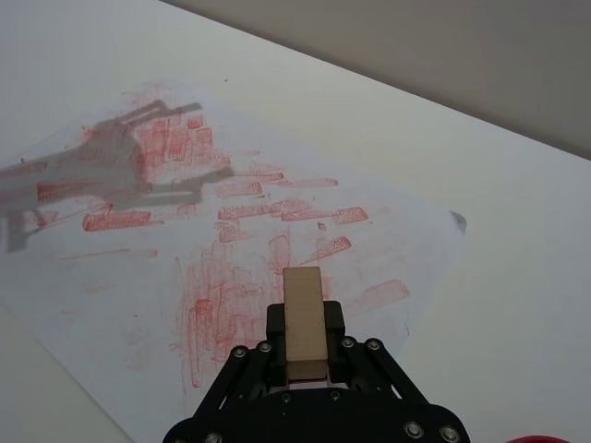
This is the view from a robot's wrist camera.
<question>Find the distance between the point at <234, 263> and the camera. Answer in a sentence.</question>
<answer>Along the camera's viewing axis, the point at <234, 263> is 0.209 metres out.</answer>
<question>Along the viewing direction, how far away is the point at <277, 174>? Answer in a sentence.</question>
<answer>The point at <277, 174> appears at a camera distance of 0.254 metres.</answer>
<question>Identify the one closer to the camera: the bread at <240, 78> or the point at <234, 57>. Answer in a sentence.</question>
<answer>This photo doesn't show any bread.</answer>
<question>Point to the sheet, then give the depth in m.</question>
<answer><111, 276>, 0.203 metres</answer>
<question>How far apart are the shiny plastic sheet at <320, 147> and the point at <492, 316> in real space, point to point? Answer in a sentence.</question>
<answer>I can't see the shiny plastic sheet here.</answer>
